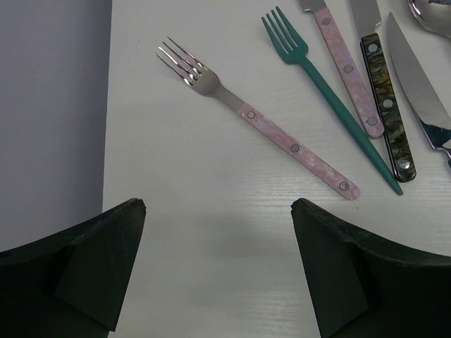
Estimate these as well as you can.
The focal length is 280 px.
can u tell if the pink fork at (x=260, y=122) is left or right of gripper right
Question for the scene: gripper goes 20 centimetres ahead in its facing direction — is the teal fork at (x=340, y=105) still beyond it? no
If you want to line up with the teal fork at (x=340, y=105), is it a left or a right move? right
